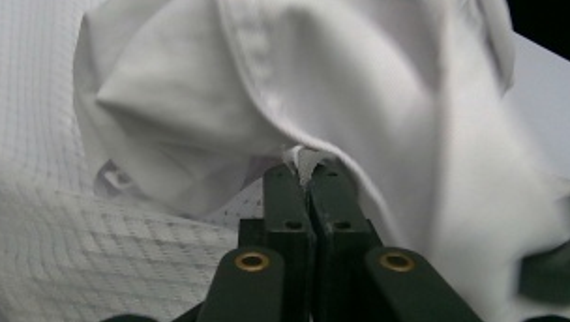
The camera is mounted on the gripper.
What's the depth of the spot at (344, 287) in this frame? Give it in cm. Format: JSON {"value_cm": 7.6}
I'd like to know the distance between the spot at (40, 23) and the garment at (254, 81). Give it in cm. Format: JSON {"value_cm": 19.7}
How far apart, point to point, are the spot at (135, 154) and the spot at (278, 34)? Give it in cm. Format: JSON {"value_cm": 6.4}
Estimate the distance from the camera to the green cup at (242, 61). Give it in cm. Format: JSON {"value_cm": null}
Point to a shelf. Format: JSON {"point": null}
